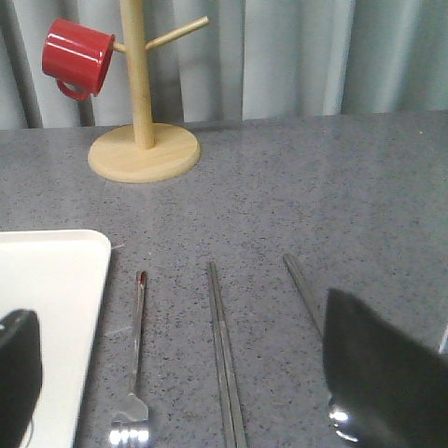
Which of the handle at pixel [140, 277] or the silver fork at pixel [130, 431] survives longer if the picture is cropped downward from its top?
The silver fork.
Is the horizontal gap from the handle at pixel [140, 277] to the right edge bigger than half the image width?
Yes.
